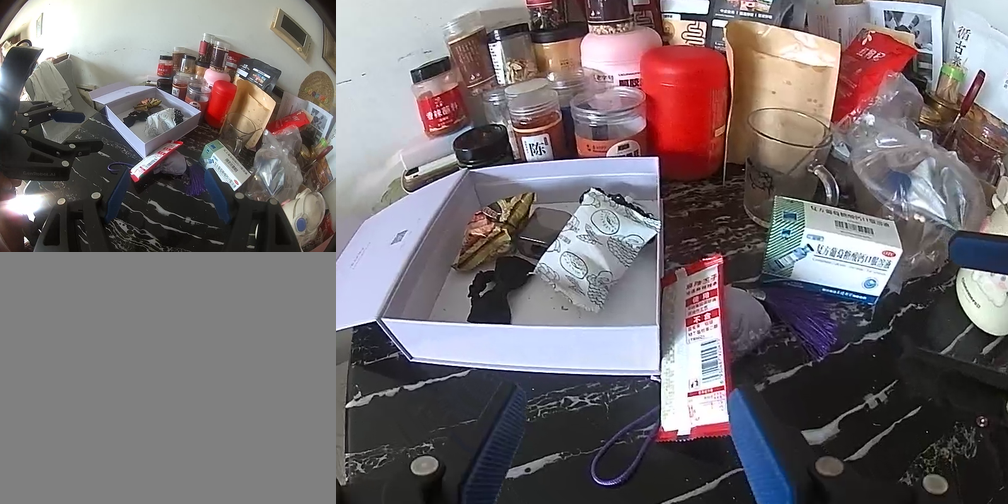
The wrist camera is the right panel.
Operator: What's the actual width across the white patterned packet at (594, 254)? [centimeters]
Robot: Around 6.5 centimeters.
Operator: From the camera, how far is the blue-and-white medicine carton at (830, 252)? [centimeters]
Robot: Around 29.8 centimeters.
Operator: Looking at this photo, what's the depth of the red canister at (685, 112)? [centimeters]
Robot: Around 40.0 centimeters.
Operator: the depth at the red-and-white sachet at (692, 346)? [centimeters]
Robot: Around 27.1 centimeters.
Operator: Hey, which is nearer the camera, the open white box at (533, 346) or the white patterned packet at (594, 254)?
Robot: The open white box.
